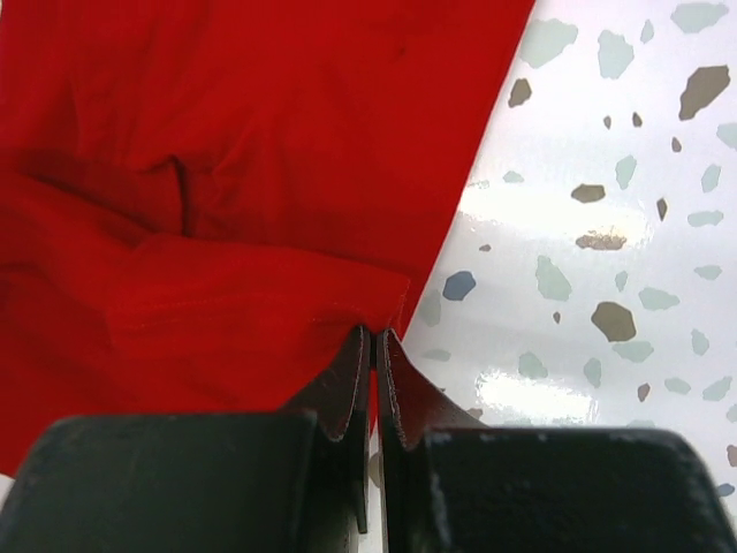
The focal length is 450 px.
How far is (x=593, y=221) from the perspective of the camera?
19.6 cm

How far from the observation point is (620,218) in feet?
0.639

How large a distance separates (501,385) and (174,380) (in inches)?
5.96

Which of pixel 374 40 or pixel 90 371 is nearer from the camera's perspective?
pixel 374 40

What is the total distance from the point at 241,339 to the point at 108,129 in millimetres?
118

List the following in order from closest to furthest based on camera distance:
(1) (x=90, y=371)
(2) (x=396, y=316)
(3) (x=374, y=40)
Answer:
1. (2) (x=396, y=316)
2. (3) (x=374, y=40)
3. (1) (x=90, y=371)

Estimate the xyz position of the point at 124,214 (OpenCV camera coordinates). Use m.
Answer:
(-0.115, -0.031, 0.205)

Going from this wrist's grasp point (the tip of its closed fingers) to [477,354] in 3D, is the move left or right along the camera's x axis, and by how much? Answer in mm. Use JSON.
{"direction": "right", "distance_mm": 47}

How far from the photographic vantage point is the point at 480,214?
201 millimetres

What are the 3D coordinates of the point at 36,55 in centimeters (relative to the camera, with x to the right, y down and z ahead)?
(-15.2, -10.1, 19.9)

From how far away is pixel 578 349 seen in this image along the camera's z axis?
20.5cm

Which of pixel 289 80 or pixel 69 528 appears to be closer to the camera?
pixel 69 528

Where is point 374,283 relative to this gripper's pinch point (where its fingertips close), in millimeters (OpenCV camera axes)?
(0, -18, 12)

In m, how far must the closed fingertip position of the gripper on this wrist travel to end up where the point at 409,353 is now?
0.067

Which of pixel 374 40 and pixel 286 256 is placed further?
pixel 374 40

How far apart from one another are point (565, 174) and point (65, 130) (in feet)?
0.738

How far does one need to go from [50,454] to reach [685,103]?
9.16 inches

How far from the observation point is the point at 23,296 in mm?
208

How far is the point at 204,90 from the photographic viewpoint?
0.194 m

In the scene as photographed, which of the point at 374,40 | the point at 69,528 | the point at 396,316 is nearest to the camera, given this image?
the point at 69,528

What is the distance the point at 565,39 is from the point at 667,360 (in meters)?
0.146

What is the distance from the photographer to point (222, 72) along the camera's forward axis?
193 mm

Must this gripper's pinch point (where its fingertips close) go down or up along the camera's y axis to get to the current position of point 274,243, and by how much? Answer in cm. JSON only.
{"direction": "up", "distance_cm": 3.5}

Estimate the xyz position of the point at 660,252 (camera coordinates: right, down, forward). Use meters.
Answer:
(0.123, -0.013, 0.195)

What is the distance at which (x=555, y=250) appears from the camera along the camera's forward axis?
0.655 ft

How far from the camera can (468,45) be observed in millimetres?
184

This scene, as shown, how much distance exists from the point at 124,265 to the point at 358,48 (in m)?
0.129
